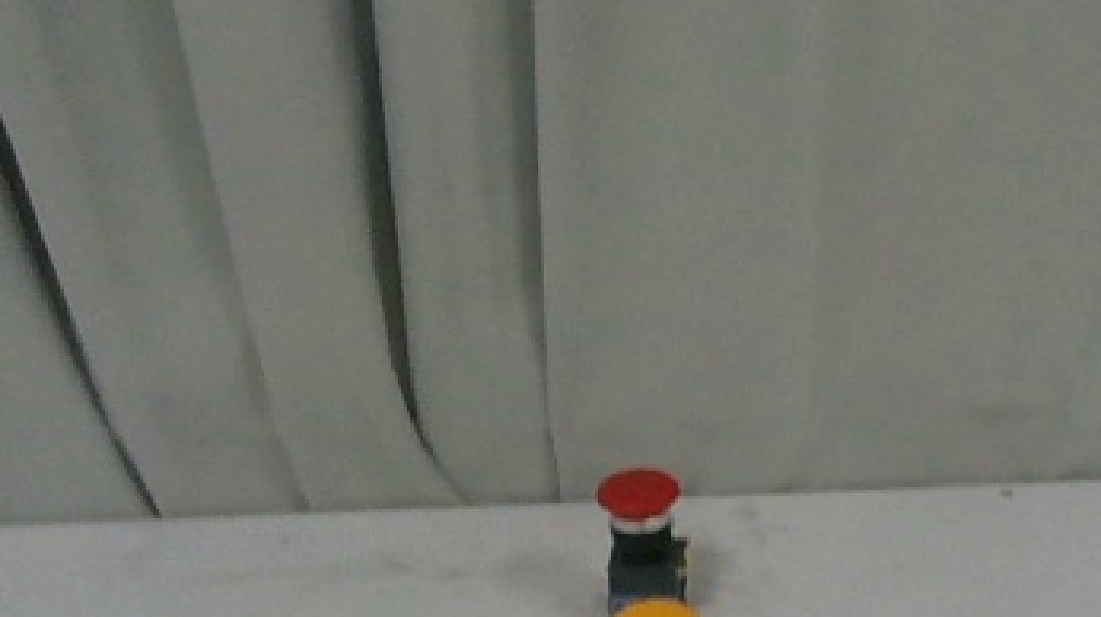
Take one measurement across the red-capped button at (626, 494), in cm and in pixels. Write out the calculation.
True size ≈ 3.8 cm
Edges: (596, 494), (679, 494)
Size in pixels = 679 − 596 = 83 px
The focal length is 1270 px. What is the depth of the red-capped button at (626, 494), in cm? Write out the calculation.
Distance = focal length × true size ÷ size in pixels = 1270 × 3.8 ÷ 83 = 58.1 cm
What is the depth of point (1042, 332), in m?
0.65
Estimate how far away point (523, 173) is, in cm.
59.1
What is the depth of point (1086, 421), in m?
0.69
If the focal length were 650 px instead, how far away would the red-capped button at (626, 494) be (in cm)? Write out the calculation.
Distance = focal length × true size ÷ size in pixels = 650 × 3.8 ÷ 83 = 29.8 cm
